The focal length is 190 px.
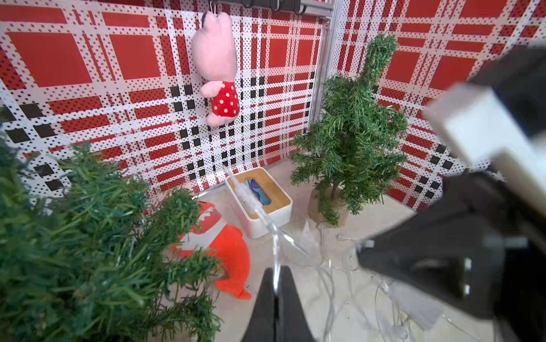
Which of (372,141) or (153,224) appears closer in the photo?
(153,224)

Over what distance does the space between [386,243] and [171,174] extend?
21.51 inches

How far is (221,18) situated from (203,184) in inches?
16.87

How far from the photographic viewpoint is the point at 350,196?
0.362m

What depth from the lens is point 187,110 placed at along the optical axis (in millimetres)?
484

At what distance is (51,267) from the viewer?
10.6 centimetres

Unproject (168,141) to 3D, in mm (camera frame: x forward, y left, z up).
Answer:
(490, 275, 66)

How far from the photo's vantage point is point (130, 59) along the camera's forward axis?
14.44 inches

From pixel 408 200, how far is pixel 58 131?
90.5 centimetres

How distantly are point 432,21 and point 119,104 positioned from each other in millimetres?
732

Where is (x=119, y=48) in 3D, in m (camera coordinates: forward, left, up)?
(0.349, 0.286, 0.205)

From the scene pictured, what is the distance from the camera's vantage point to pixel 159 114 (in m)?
0.447

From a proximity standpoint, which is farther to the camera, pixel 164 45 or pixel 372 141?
pixel 164 45

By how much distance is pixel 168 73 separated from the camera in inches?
16.48

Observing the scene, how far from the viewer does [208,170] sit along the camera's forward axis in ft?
2.021

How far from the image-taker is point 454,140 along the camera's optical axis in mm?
92

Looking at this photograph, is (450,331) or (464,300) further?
(450,331)

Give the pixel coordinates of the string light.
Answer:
(258, 210)
